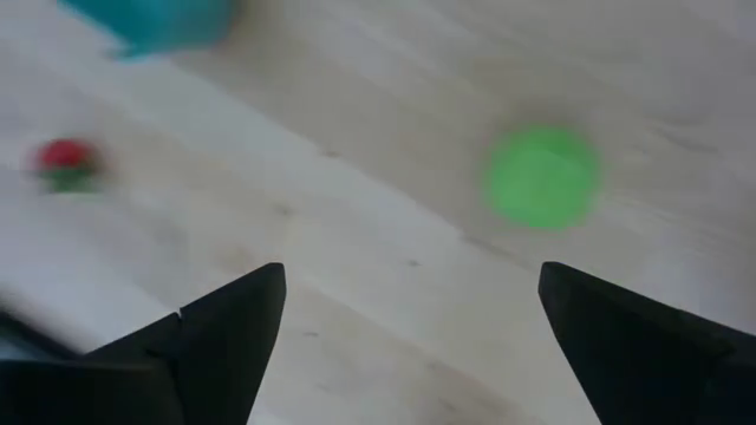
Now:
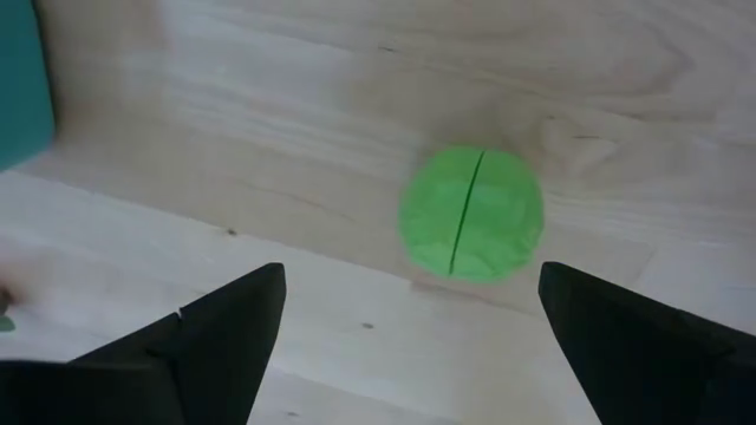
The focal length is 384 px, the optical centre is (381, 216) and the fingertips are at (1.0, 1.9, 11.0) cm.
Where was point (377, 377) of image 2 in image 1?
[404, 312]
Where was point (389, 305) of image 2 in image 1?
[438, 248]
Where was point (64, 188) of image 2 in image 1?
[200, 82]
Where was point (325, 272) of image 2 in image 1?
[395, 208]
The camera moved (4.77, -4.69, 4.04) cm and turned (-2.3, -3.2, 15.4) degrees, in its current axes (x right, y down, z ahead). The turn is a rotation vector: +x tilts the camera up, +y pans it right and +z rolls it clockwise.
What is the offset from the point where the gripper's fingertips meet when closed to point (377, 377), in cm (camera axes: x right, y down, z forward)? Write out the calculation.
In image 1: (404, 312)
Lens distortion: small
With the camera's turn undone = (404, 312) rotated by (2.3, 3.2, -15.4) degrees = (448, 284)
Disparity in y = 284 - 377 = -93 px
Pixels from centre = 284 - 216 = 68 px
Depth = (focal length * move down - pixels from centre * move ahead) / disparity = (384 * (-4.69) - 68 * 4.04) / (-93) = (-1800.96 - 274.72) / (-93) = -2075.68 / (-93) = 22.3 cm
Right of the camera = (x - centre x) * depth / focal length = (377 - 381) * 22.3 / 384 = -0.2 cm
Down from the camera = (y - centre y) * depth / focal length = (377 - 216) * 22.3 / 384 = 9.3 cm
Offset = (right, down, depth) - fingertips = (-0.2, 9.3, 22.3) - (1.0, 1.9, 11.0) = (-1.2, 7.4, 11.3) cm
If I closed now, would that point be between the fingertips? no
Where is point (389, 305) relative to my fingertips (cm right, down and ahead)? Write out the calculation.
In image 1: (438, 248)
Lens distortion: small
With the camera's turn undone = (438, 248) rotated by (2.3, 3.2, -15.4) degrees = (464, 214)
Disparity in y = 214 - 305 = -91 px
Pixels from centre = 214 - 216 = -2 px
Depth = (focal length * move down - pixels from centre * move ahead) / disparity = (384 * (-4.69) - (-2) * 4.04) / (-91) = (-1800.96 - (-8.08)) / (-91) = -1792.88 / (-91) = 19.7 cm
Right of the camera = (x - centre x) * depth / focal length = (389 - 381) * 19.7 / 384 = 0.4 cm
Down from the camera = (y - centre y) * depth / focal length = (305 - 216) * 19.7 / 384 = 4.6 cm
Offset = (right, down, depth) - fingertips = (0.4, 4.6, 19.7) - (1.0, 1.9, 11.0) = (-0.6, 2.7, 8.7) cm
If I closed now, would that point be between the fingertips? no
